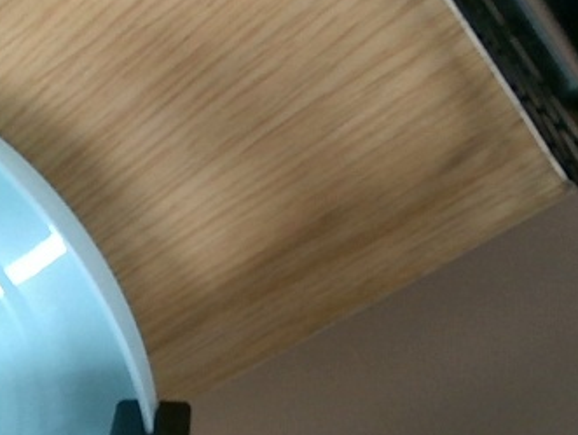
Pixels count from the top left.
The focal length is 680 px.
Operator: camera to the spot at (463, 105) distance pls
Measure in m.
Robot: 0.161 m
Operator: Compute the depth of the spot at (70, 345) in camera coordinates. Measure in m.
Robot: 0.162 m
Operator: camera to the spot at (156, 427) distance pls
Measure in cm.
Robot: 14.2 cm
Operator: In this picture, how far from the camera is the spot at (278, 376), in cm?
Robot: 38.3 cm
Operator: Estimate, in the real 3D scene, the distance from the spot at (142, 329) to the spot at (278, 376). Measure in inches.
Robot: 8.1 in
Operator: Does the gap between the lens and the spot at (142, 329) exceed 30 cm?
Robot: no
